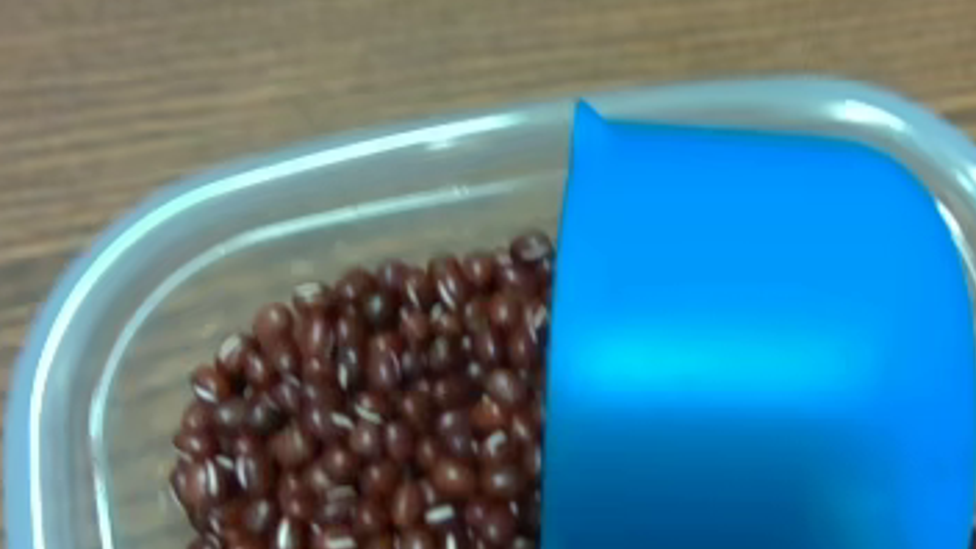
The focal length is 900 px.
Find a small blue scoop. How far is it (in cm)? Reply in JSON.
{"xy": [763, 433], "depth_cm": 9.3}
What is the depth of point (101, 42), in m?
0.211
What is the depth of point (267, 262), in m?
0.144
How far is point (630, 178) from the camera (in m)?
0.100
